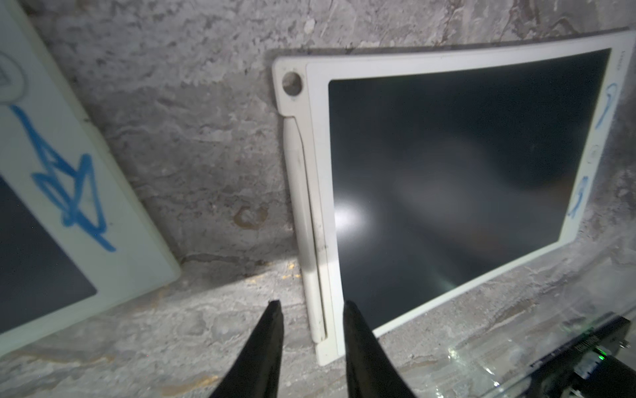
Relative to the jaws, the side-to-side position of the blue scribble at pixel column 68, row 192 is 8.4 cm to the left.
